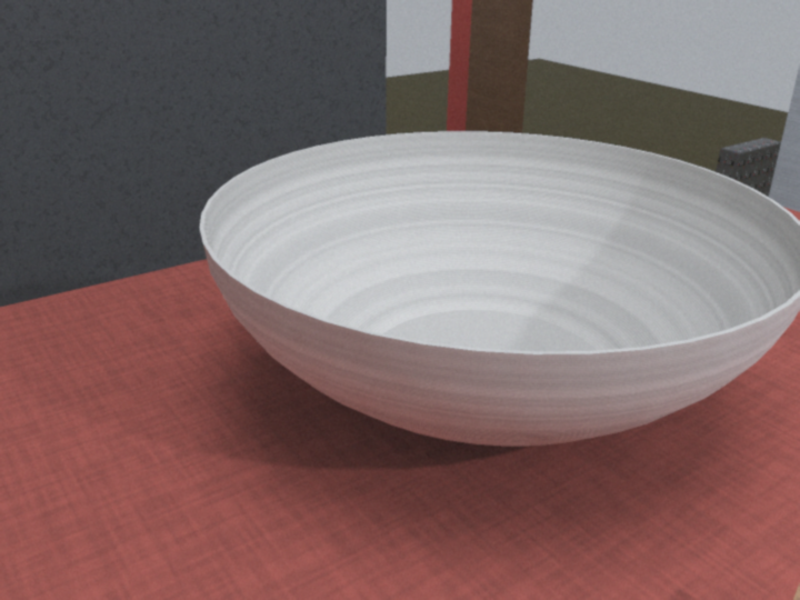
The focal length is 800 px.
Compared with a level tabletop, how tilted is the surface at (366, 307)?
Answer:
33 deg
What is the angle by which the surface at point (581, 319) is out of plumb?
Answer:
57 deg
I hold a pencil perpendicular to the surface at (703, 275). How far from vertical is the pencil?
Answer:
51 deg
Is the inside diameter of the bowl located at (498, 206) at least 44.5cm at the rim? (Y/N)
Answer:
N
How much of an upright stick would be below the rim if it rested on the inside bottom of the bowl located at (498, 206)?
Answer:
6.5cm
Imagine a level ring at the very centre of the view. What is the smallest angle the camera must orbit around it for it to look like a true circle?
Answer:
63 deg
